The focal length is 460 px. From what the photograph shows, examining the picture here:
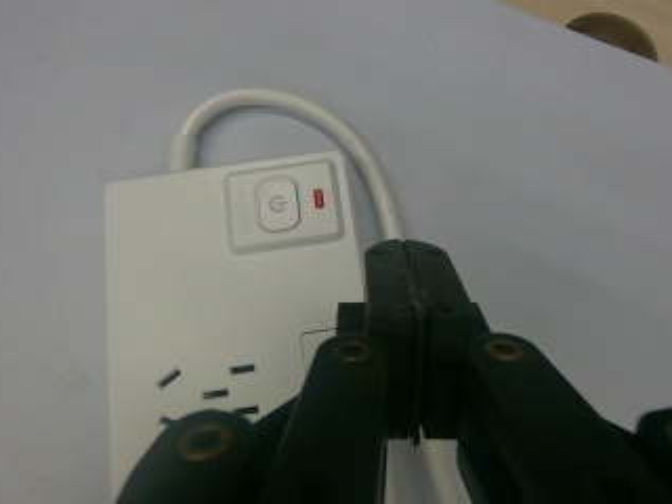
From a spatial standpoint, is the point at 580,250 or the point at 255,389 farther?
the point at 580,250

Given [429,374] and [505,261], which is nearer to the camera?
[429,374]

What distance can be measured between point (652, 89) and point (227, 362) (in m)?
0.197

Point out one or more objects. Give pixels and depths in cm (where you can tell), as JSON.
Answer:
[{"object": "small red indicator light", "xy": [320, 200], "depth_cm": 15.3}, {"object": "round power button", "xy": [278, 204], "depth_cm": 15.3}, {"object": "white cord", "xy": [278, 99]}]

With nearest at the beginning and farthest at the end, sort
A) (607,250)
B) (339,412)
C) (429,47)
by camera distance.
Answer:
1. (339,412)
2. (607,250)
3. (429,47)

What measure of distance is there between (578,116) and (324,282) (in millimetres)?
126

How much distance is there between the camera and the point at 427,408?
0.248ft

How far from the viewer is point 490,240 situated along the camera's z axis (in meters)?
0.172

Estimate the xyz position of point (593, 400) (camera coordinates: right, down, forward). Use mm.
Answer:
(92, 53, 157)

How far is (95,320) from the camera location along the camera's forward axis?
0.581 feet

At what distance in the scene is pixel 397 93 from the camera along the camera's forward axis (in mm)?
189

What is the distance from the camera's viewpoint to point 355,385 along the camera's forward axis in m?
0.064

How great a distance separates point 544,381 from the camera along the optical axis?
0.062m

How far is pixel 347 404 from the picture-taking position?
0.060m

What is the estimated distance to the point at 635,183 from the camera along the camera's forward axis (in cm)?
17.2

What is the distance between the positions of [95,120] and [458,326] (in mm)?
185

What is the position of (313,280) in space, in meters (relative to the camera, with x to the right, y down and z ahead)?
(-0.007, 0.009, 0.149)

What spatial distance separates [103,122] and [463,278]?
0.526 feet
